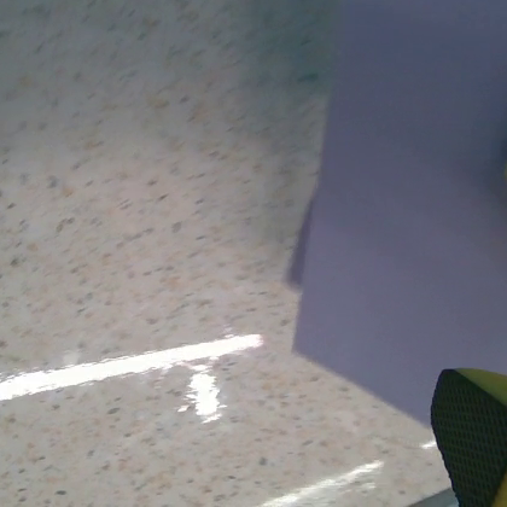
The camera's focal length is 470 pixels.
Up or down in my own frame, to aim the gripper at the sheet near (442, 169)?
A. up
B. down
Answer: A.
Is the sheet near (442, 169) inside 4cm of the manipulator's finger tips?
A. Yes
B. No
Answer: B.
